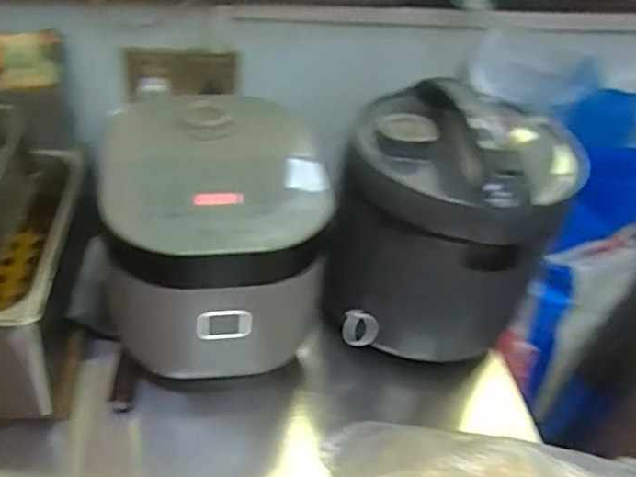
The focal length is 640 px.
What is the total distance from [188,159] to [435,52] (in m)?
0.51

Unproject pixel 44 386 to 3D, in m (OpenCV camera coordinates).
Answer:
(-0.319, 0.172, 0.702)

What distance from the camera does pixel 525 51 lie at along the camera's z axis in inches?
43.63

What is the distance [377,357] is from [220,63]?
50.8 cm

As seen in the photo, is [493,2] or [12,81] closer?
[12,81]

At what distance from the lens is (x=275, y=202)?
2.312 ft

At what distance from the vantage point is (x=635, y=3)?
1087mm

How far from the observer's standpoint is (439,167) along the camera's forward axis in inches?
31.15

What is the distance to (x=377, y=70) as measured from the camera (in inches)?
42.53

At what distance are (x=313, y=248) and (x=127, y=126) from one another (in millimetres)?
300

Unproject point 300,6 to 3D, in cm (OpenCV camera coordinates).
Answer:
(-2.9, -33.1, 95.0)

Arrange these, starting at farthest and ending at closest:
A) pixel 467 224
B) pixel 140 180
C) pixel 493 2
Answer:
pixel 493 2 > pixel 467 224 > pixel 140 180

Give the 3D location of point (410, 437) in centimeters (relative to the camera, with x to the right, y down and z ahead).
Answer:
(10.1, 22.2, 70.6)

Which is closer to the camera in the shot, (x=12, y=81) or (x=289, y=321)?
(x=289, y=321)

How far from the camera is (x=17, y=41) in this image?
0.86m

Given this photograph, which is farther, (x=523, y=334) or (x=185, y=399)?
(x=523, y=334)

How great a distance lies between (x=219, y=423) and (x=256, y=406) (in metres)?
0.05

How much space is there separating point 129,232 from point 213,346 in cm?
17.4

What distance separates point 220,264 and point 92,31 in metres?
0.44

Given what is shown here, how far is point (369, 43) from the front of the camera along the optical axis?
1039mm

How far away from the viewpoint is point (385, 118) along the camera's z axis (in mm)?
792

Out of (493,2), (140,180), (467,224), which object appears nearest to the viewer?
(140,180)

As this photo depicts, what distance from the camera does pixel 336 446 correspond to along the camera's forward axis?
0.75m
